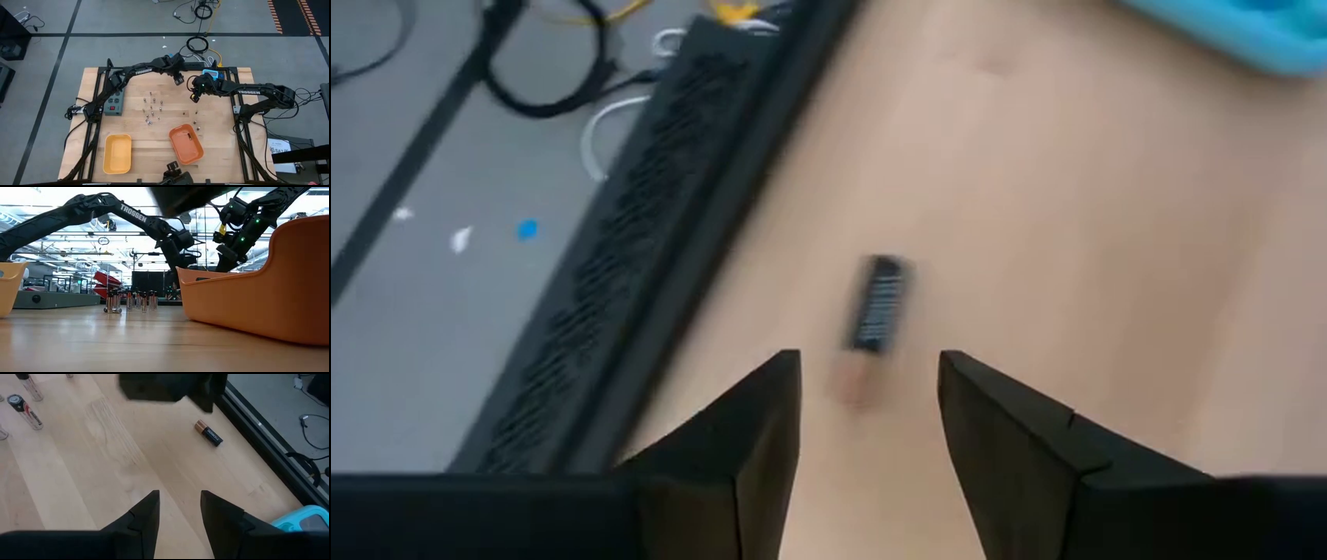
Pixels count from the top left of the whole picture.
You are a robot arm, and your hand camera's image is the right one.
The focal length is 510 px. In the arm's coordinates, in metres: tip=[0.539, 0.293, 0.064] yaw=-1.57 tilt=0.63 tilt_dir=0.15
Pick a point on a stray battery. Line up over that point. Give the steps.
Stray battery: at (878, 303)
Where the gripper would land: (883, 388)
Offset right in the picture ≈ -0.001 m
Offset up in the picture ≈ 0.023 m
Picture right, in the arm's axes = (cos(yaw), sin(yaw)) = (cos(-1.57), sin(-1.57)) = (0.001, -1.000)
Picture up, in the arm's axes = (-sin(yaw), cos(yaw)) = (1.000, 0.001)
Move = offset right · picture right + offset up · picture up = -0.001 · (0.001, -1.000) + 0.023 · (1.000, 0.001) = (0.023, 0.001) m
Target = tip + move = (0.539, 0.293) + (0.023, 0.001) = (0.562, 0.294) m
Distance to move = √(0.023² + 0.001²) = 0.023 m
Lined up before the move (within 0.02 m)? 0.023 ≥ 0.02, so no
